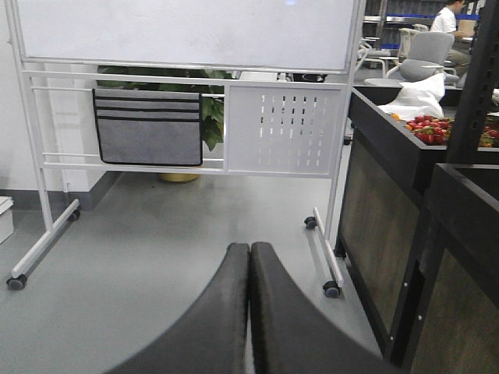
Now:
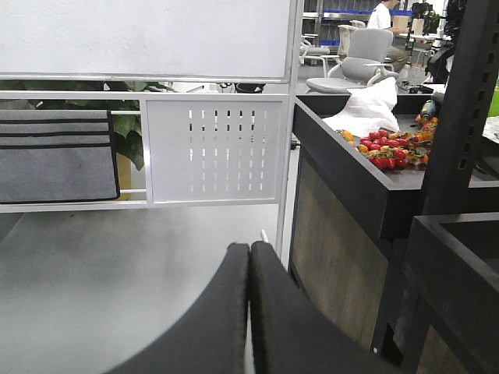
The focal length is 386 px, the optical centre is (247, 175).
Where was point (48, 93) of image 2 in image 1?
[157, 77]
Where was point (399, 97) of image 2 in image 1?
[448, 90]
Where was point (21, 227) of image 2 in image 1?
[114, 191]
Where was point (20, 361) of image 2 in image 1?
[120, 286]
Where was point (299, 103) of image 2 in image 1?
[355, 92]
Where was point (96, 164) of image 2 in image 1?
[187, 136]
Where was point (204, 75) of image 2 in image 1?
[278, 66]
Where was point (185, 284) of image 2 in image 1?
hidden
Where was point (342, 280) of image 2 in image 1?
[383, 236]
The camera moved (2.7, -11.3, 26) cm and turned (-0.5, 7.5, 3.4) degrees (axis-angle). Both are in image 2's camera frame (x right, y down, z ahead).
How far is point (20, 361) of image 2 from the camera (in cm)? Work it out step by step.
In image 1: (120, 286)
Lens distortion: small
With the camera's turn undone = (120, 286) rotated by (0.5, -7.5, -3.4) degrees = (69, 297)
Disparity in y = 297 − 361 = -64 px
Pixels from centre = 297 − 175 = 122 px
Depth = (focal length × move down − pixels from centre × move ahead) ÷ disparity = (386 × (-11.3) − 122 × 26) ÷ (-64) = (-4361.8 − 3172) ÷ (-64) = -7533.8 ÷ (-64) = 117.7 cm
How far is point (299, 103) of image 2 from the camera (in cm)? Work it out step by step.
In image 1: (355, 92)
Lens distortion: small
With the camera's turn undone = (355, 92) rotated by (0.5, -7.5, -3.4) degrees = (297, 86)
Disparity in y = 86 − 103 = -17 px
Pixels from centre = 86 − 175 = -89 px
Depth = (focal length × move down − pixels from centre × move ahead) ÷ disparity = (386 × (-11.3) − (-89) × 26) ÷ (-17) = (-4361.8 − (-2314)) ÷ (-17) = -2047.8 ÷ (-17) = 120.5 cm
